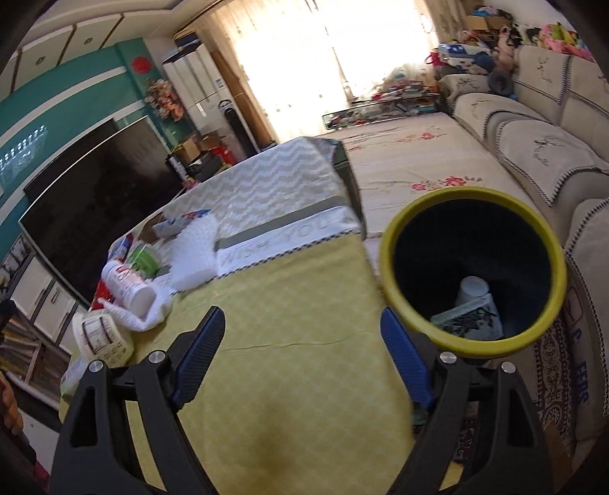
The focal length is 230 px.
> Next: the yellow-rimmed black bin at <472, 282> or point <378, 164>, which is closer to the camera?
The yellow-rimmed black bin at <472, 282>
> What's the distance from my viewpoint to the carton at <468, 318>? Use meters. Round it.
0.24 m
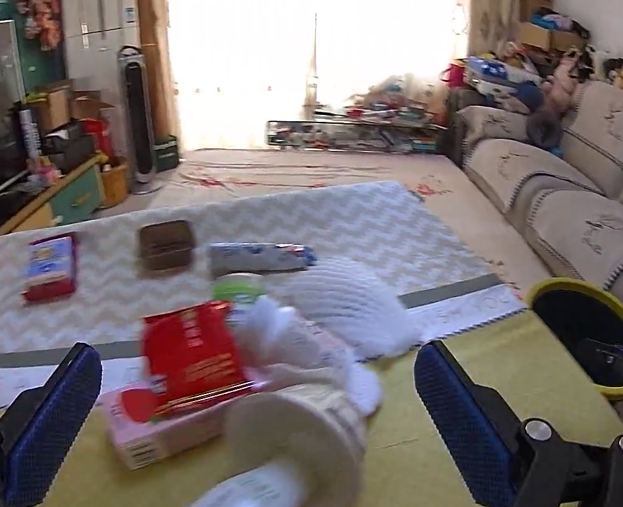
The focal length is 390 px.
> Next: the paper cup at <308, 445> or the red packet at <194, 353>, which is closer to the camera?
The paper cup
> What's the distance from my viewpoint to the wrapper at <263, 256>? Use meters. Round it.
0.43 m
